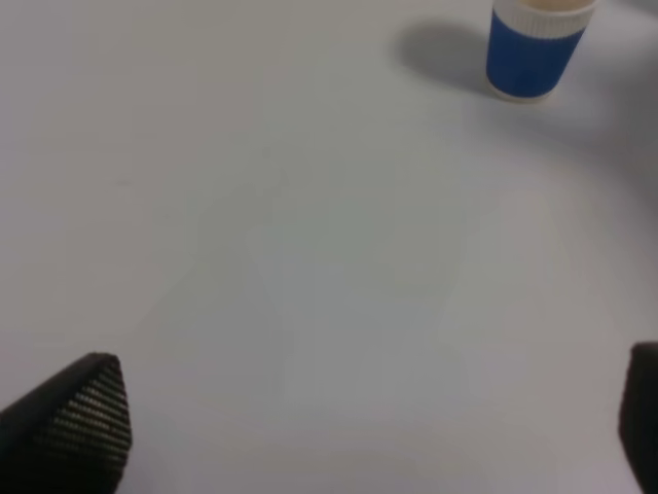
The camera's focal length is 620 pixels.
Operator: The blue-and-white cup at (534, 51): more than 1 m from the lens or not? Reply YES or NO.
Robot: NO
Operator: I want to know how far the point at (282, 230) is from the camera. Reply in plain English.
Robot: 0.403 m or so.
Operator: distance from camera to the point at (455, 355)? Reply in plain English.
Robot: About 0.344 m.
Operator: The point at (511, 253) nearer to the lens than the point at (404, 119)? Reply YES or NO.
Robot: YES
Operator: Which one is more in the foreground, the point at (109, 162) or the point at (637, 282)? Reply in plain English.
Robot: The point at (637, 282) is nearer.
